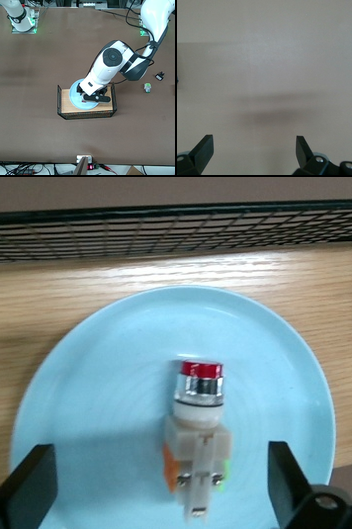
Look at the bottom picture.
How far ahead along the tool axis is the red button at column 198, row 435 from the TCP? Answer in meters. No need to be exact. 0.04 m or so.
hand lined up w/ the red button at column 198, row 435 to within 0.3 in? No.
